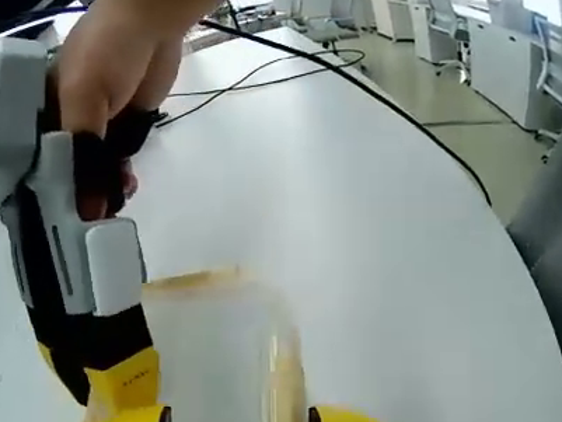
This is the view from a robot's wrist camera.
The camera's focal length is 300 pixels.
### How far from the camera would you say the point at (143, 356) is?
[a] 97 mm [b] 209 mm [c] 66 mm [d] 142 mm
[a]

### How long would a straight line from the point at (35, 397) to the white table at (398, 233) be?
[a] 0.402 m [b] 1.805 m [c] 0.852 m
[a]

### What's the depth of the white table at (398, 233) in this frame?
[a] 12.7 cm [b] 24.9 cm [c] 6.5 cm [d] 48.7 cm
[b]

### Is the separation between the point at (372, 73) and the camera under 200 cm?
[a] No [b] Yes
[a]

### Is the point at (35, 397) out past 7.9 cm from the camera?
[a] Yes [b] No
[a]

